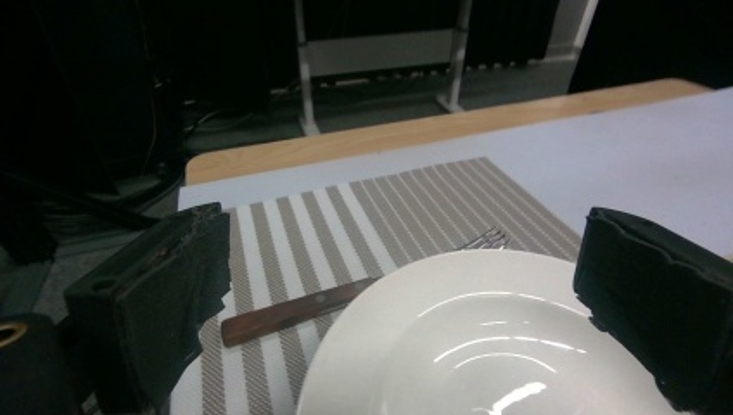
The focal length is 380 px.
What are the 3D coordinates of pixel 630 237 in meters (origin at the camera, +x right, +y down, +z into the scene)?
(0.055, 0.006, 0.078)

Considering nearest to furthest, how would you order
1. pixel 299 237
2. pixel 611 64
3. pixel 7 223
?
pixel 299 237
pixel 7 223
pixel 611 64

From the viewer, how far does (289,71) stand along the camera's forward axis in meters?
1.699

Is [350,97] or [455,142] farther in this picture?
[350,97]

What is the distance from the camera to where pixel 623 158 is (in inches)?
15.55

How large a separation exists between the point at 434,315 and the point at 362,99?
187.3 centimetres

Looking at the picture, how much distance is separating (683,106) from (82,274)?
4.513ft

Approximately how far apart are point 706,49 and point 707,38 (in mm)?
24

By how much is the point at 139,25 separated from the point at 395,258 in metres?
1.151

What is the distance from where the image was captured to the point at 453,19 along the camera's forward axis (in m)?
1.693

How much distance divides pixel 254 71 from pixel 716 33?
1454 mm

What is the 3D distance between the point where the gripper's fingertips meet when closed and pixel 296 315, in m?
0.139

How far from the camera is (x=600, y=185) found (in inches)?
13.92

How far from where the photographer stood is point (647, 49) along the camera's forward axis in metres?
1.090

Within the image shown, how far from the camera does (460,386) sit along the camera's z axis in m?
0.196

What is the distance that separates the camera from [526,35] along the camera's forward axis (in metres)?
2.229

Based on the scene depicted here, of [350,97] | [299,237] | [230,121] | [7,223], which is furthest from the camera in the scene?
[350,97]

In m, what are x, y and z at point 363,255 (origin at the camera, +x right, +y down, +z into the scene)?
(-0.002, 0.035, 0.281)

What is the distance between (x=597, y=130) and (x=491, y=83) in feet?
6.119

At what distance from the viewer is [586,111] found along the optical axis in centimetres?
51.7

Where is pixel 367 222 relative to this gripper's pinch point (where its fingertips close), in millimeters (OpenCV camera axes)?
(-9, 4, 196)

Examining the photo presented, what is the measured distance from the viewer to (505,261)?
0.230 meters

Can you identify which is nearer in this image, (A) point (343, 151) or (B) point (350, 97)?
(A) point (343, 151)

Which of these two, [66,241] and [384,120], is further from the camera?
[384,120]

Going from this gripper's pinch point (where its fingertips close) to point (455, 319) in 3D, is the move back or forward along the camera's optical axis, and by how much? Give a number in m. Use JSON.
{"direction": "forward", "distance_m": 0.101}

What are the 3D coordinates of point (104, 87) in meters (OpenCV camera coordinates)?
(-0.774, -0.356, 1.099)

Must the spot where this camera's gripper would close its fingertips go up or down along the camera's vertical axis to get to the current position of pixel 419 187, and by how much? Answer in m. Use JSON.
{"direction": "up", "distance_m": 0.026}
